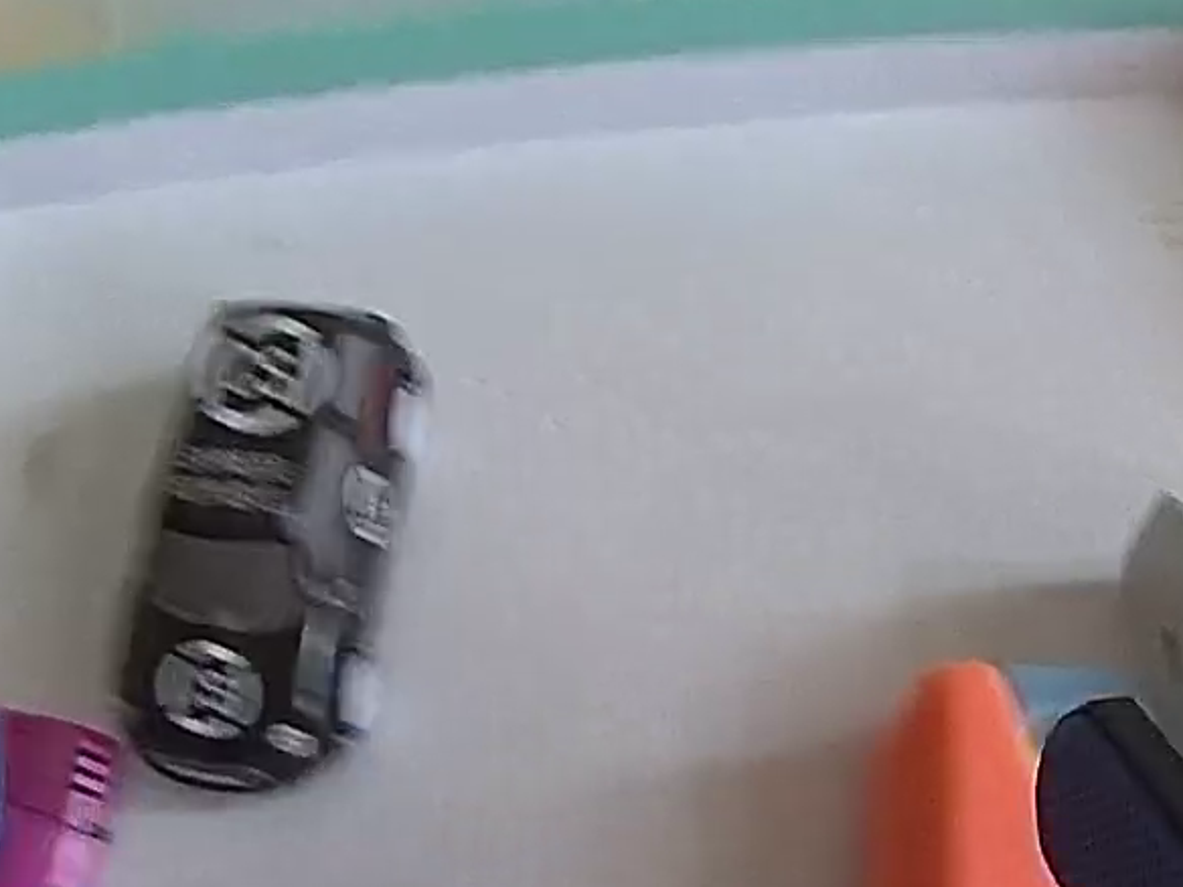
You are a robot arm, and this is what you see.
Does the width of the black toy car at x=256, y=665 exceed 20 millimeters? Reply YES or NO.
YES
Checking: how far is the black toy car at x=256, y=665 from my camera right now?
approximately 15.3 centimeters
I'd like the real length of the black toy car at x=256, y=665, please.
approximately 6.7 centimeters
